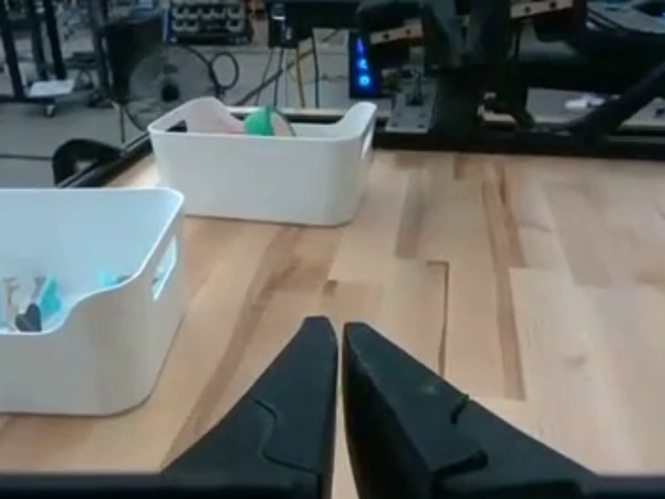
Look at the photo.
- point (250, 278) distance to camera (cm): 36.8
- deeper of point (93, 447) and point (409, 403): point (93, 447)
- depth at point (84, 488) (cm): 3.4
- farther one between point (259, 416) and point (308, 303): point (308, 303)
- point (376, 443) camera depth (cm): 8.0
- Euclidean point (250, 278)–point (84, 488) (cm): 33.6
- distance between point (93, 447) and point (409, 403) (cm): 23.5
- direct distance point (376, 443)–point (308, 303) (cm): 26.6
